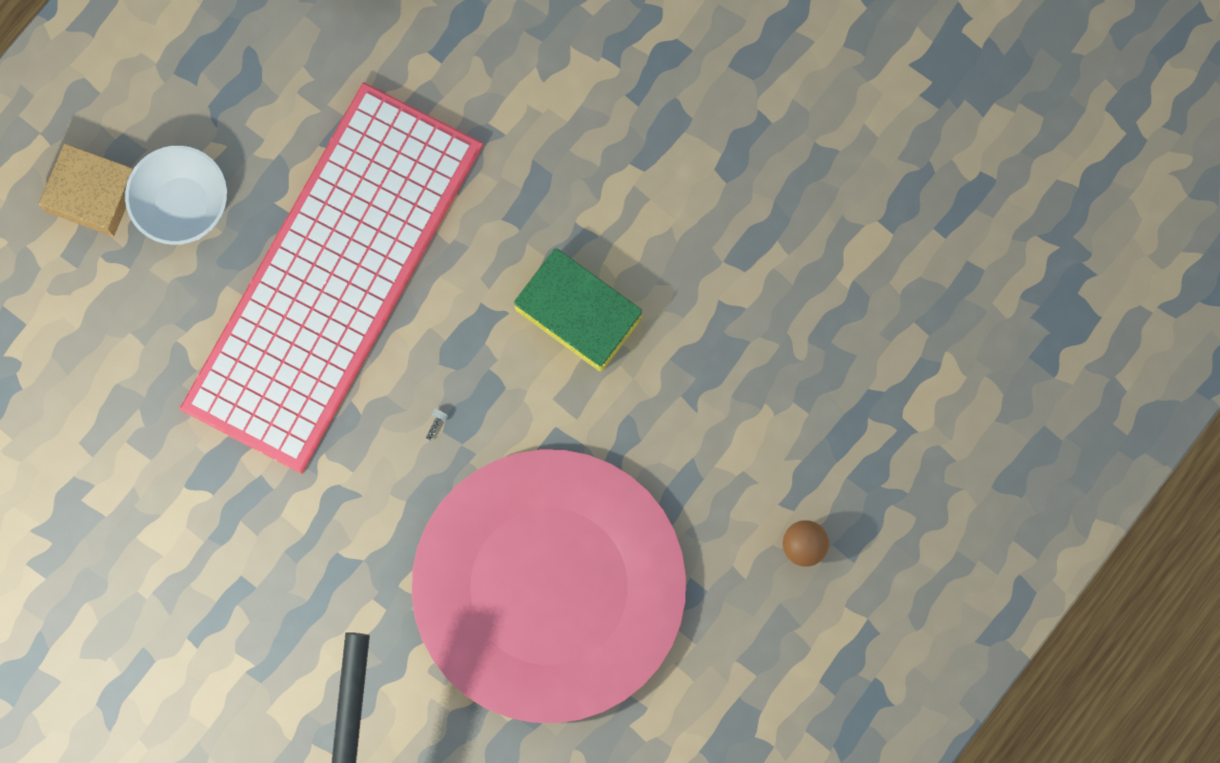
Looking through the camera, the bolt @ column 436, row 422 is about 2.56 m away.
The keyboard @ column 332, row 278 sits 2.58 m from the camera.
The z-distance from the camera to the plate @ column 548, row 586 is 2.54 m.
Along the camera's viewing axis, the sponge @ column 578, row 309 is 2.56 m out.
Measured from the camera, the point at column 257, row 121 is 2.63 m away.
The point at column 349, row 257 lies at roughly 2.58 m from the camera.
Relative to the camera, the point at column 976, row 190 sits at a depth of 2.61 m.
